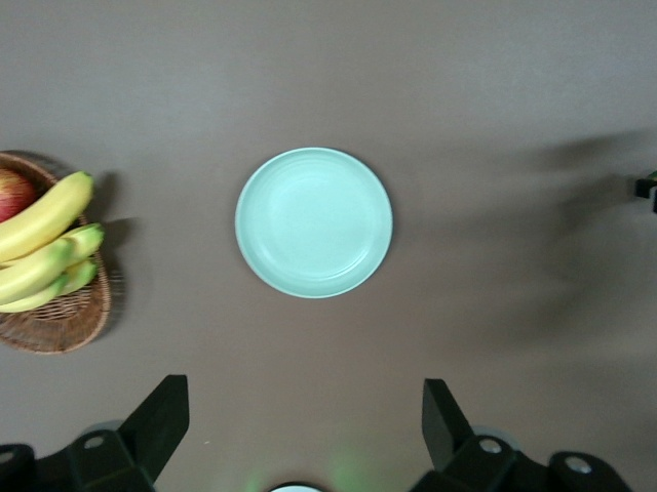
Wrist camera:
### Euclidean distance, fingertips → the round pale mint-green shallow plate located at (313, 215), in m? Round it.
0.38 meters, roughly.

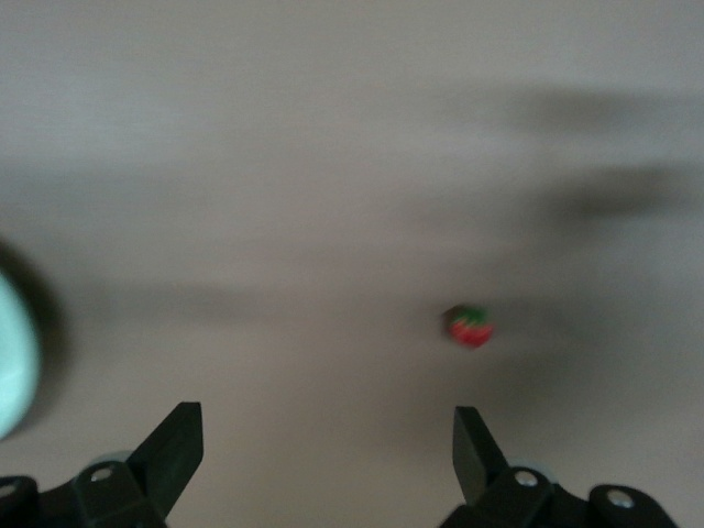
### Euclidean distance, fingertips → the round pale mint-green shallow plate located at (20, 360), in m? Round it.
0.30 meters, roughly.

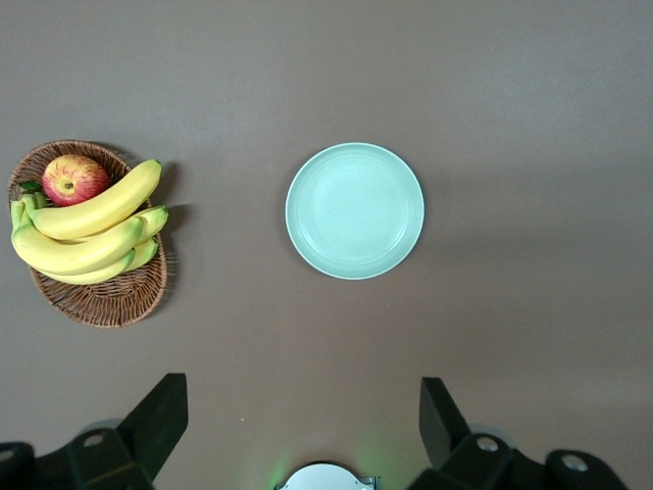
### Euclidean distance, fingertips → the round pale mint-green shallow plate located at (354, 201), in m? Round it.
0.44 meters, roughly.

